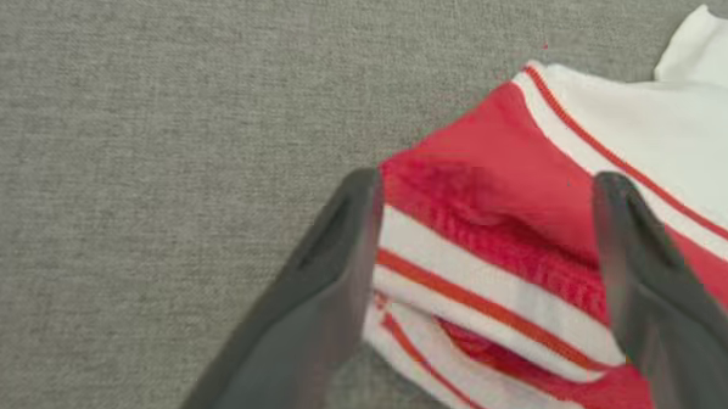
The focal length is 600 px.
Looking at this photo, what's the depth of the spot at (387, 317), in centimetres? about 14.4 centimetres
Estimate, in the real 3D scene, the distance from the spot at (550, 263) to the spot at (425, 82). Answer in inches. about 2.9 inches
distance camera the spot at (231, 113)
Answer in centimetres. about 17.0 centimetres
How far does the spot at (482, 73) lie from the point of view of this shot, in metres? about 0.186 metres
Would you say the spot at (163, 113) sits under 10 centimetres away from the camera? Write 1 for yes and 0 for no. 0
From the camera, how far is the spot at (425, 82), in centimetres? about 18.2 centimetres
